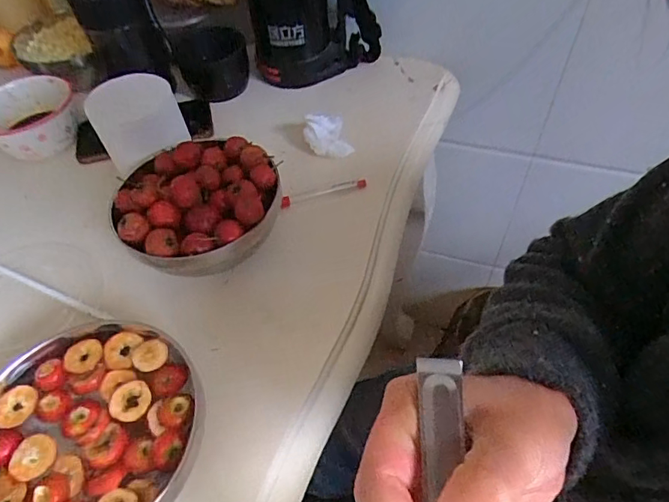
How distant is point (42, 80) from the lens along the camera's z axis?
551mm

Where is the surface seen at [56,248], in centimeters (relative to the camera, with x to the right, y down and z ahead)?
(-28.1, -0.3, 47.2)

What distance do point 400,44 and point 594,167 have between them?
1.085 ft

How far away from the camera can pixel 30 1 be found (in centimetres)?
64.2

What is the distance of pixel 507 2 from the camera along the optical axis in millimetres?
567

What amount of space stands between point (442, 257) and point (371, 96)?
476 millimetres

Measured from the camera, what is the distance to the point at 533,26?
58.5cm

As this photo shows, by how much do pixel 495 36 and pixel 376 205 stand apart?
0.986 ft

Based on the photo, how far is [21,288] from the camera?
0.423m

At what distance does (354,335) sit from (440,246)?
595 mm

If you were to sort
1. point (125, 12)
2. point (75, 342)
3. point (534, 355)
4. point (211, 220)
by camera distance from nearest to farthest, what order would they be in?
1. point (534, 355)
2. point (75, 342)
3. point (211, 220)
4. point (125, 12)

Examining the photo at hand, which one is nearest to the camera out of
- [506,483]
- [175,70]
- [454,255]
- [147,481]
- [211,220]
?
[506,483]

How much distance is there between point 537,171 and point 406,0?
343 millimetres

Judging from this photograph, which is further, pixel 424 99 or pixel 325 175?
pixel 424 99

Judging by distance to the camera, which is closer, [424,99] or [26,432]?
[26,432]

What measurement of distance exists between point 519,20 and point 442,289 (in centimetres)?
59.7

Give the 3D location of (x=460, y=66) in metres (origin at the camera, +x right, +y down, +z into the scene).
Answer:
(0.167, -0.243, 0.618)

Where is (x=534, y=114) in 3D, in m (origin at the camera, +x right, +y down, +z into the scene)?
(0.286, -0.196, 0.671)

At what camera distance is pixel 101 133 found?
0.447 meters

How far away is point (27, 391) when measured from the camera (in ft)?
1.052

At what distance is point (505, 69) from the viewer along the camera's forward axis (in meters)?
0.629

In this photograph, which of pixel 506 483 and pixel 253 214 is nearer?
pixel 506 483

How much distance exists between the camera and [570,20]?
567 millimetres
